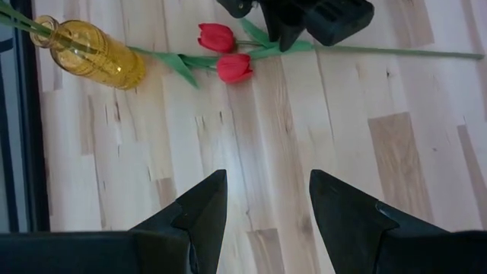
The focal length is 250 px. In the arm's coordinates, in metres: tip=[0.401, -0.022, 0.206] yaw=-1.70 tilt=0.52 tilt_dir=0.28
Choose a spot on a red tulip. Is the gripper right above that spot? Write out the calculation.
Red tulip: at (217, 39)
Going straight down, the gripper lands at: (291, 174)
Error right in the picture ~ -0.089 m
Error up in the picture ~ 0.175 m
Picture right, in the arm's axes = (cos(yaw), sin(yaw)) = (cos(-1.70), sin(-1.70)) = (-0.129, -0.992)
Picture up, in the arm's axes = (-sin(yaw), cos(yaw)) = (0.992, -0.129)
Move = error right * picture right + error up * picture up = -0.089 * (-0.129, -0.992) + 0.175 * (0.992, -0.129) = (0.185, 0.066) m
Goal = tip + move = (0.401, -0.022) + (0.185, 0.066) = (0.586, 0.044) m
Length of the move = sqrt(0.185**2 + 0.066**2) = 0.196 m
Lined up (within 0.02 m)? 0.196 >= 0.02, so no
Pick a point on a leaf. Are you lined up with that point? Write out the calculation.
Leaf: at (257, 34)
Going straight down, the gripper lands at: (291, 174)
Error right in the picture ~ -0.039 m
Error up in the picture ~ 0.183 m
Picture right, in the arm's axes = (cos(yaw), sin(yaw)) = (cos(-1.70), sin(-1.70)) = (-0.129, -0.992)
Picture up, in the arm's axes = (-sin(yaw), cos(yaw)) = (0.992, -0.129)
Move = error right * picture right + error up * picture up = -0.039 * (-0.129, -0.992) + 0.183 * (0.992, -0.129) = (0.187, 0.015) m
Goal = tip + move = (0.401, -0.022) + (0.187, 0.015) = (0.588, -0.007) m
Length of the move = sqrt(0.187**2 + 0.015**2) = 0.188 m
Lined up (within 0.02 m)? 0.188 >= 0.02, so no
